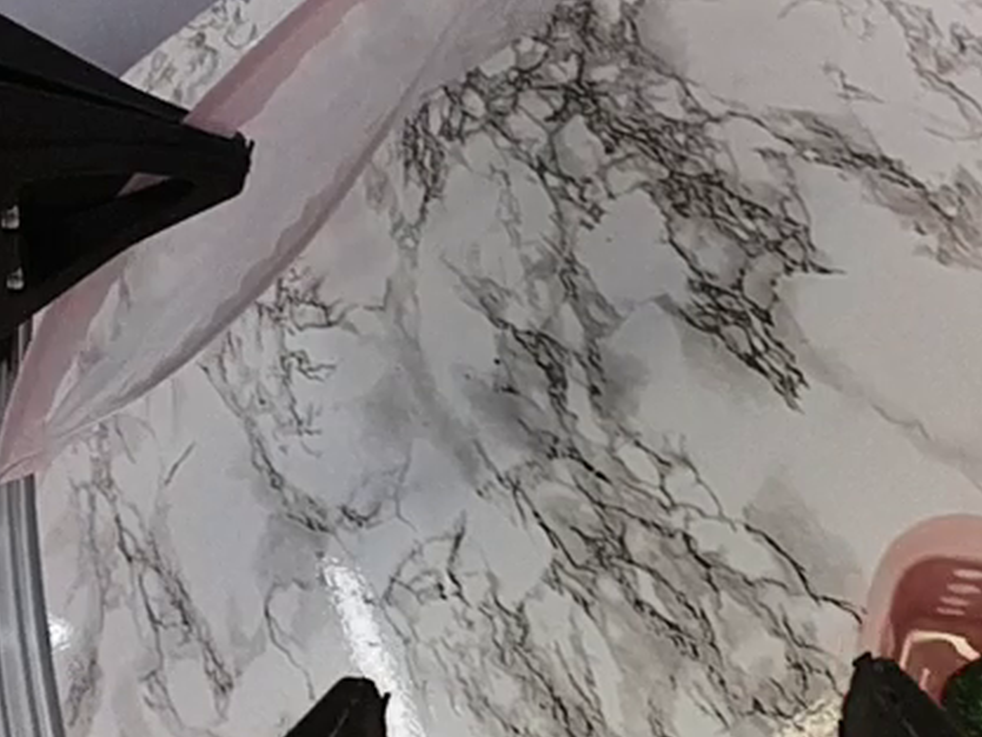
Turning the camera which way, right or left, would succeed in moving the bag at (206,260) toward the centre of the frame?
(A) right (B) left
(B) left
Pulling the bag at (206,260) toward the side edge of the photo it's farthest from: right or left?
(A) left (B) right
(B) right
